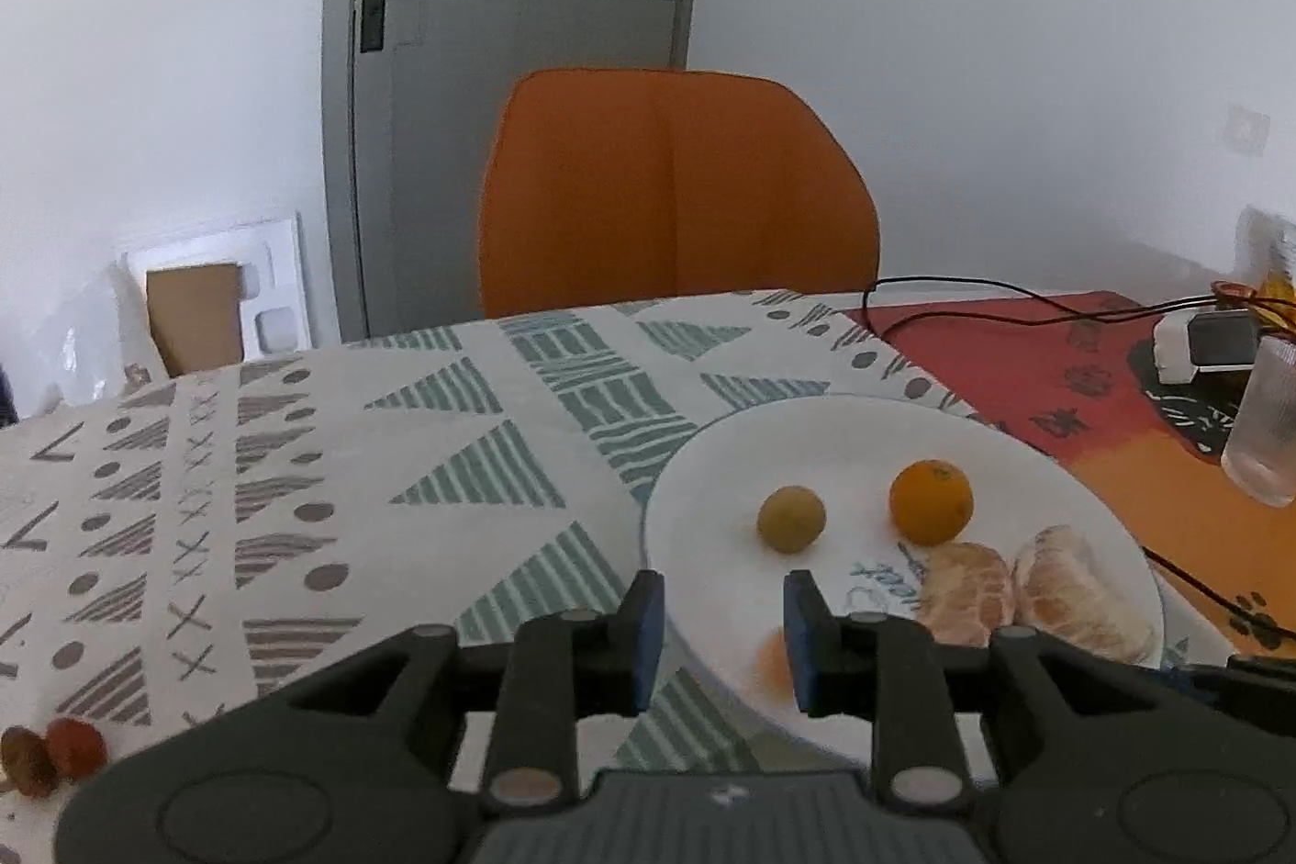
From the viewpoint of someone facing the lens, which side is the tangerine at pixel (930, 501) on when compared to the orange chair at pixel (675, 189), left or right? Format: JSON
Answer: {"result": "left"}
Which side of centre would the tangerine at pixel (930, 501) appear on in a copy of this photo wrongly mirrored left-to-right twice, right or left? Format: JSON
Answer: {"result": "right"}
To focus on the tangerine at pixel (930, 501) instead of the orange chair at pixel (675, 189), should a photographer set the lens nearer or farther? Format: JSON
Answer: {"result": "nearer"}
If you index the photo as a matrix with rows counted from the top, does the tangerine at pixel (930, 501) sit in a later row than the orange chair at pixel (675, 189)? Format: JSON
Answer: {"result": "yes"}
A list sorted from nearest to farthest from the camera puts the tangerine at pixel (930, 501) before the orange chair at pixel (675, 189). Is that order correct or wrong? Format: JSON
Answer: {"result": "correct"}
